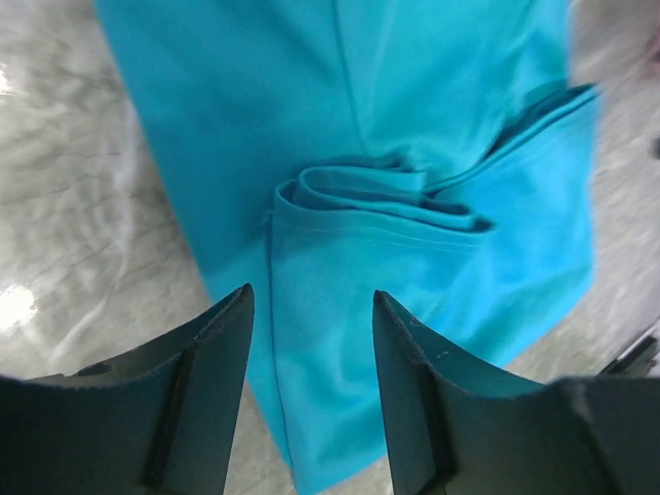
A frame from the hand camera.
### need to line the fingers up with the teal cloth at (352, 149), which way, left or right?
right

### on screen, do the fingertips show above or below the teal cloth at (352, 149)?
below

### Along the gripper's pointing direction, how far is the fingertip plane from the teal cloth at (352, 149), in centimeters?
6.9

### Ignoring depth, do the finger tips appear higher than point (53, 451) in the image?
yes

